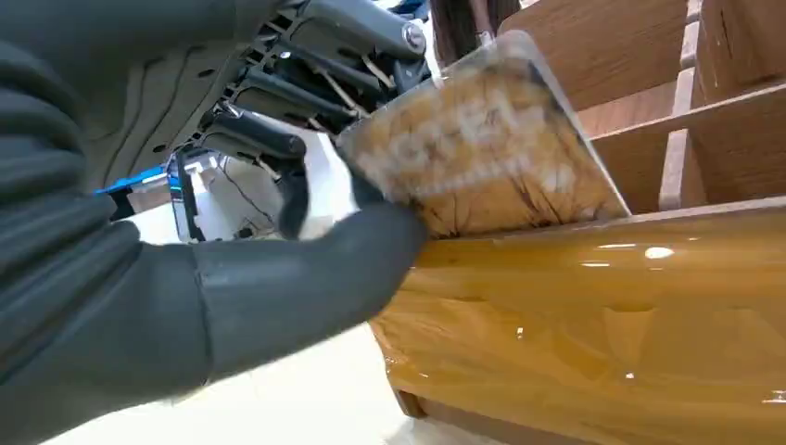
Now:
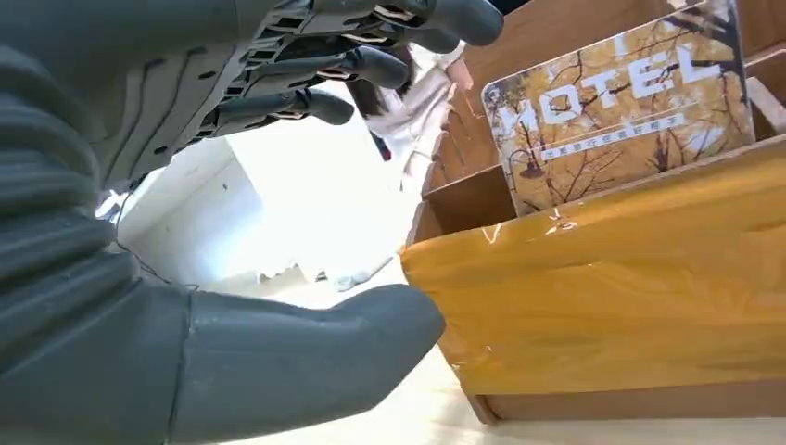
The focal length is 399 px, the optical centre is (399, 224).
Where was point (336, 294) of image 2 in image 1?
hidden
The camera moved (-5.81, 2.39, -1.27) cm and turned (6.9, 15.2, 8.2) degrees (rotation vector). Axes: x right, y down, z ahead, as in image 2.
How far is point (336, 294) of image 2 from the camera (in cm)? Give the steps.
Match in image 1: hidden, so can't triangulate
Estimated depth ≈ 38.9 cm
